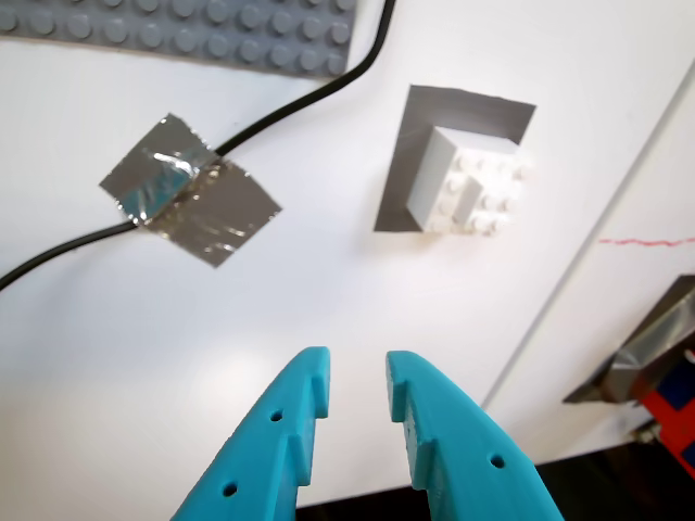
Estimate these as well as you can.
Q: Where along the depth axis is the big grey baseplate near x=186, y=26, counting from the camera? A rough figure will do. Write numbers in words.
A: One hundred one millimetres
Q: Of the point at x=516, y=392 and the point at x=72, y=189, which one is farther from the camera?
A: The point at x=516, y=392
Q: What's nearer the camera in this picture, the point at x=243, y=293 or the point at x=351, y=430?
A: The point at x=243, y=293
